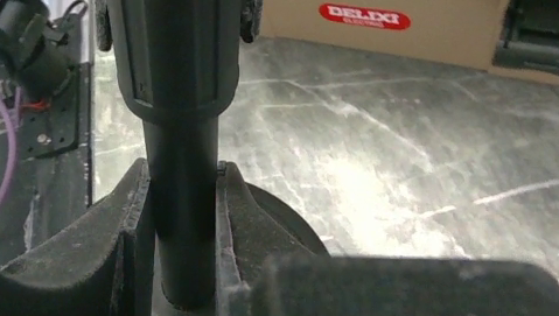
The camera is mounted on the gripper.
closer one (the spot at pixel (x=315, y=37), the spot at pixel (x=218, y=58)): the spot at pixel (x=218, y=58)
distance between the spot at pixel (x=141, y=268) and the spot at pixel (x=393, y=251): 336 millimetres
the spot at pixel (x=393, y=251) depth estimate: 423 millimetres
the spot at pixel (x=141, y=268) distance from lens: 111 millimetres
